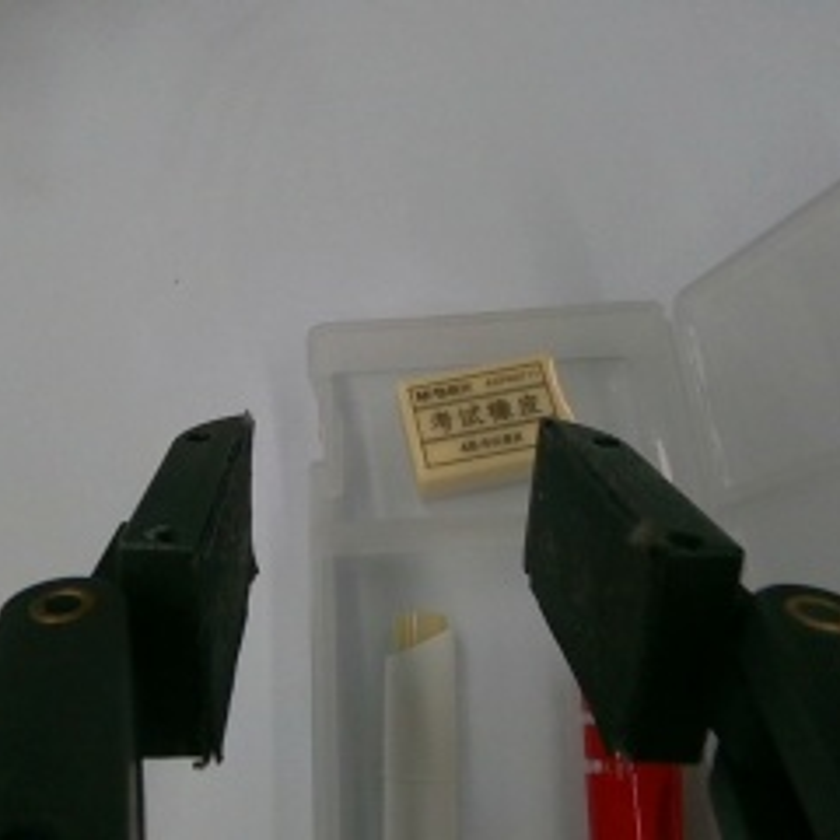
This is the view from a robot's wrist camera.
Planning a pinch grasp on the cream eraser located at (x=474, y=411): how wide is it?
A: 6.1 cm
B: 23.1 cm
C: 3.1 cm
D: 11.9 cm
C: 3.1 cm
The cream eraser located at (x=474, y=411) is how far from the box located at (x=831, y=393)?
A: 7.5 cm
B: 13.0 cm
A: 7.5 cm
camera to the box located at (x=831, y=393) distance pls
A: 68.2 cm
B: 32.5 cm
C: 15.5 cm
C: 15.5 cm
